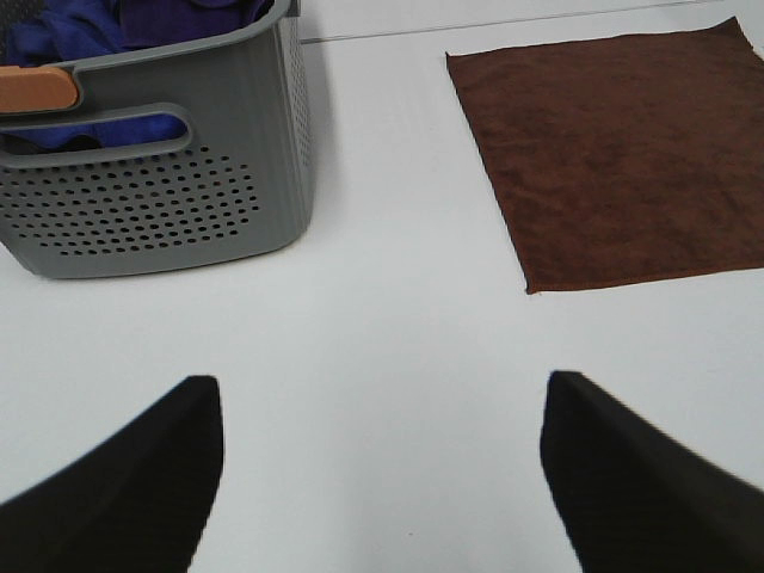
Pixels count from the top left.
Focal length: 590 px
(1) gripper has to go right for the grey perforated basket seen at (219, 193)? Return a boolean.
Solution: False
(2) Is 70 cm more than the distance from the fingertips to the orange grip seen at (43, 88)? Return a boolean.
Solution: True
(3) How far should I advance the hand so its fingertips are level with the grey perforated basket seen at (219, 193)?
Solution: About 11.8 in, forward only.
